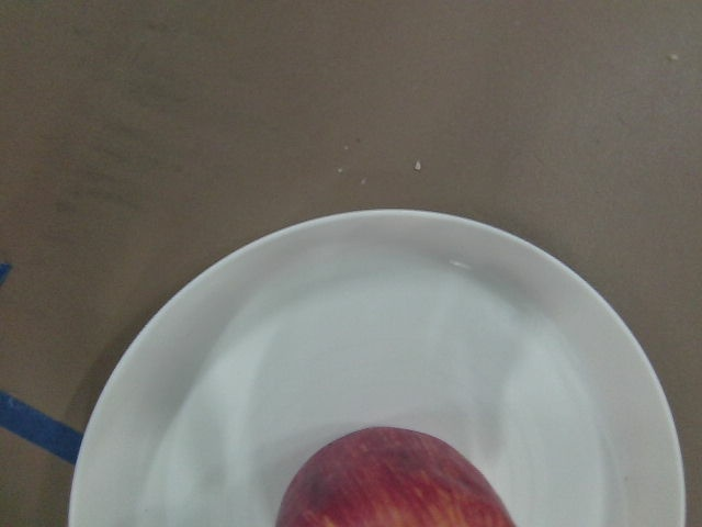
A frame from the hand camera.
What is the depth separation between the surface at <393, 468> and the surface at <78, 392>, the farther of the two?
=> roughly 3.5 centimeters
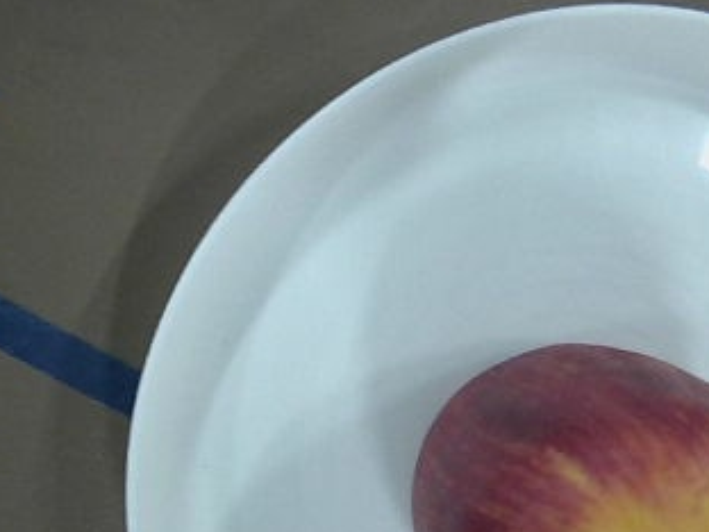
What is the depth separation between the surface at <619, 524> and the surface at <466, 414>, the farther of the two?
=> roughly 3.2 centimeters
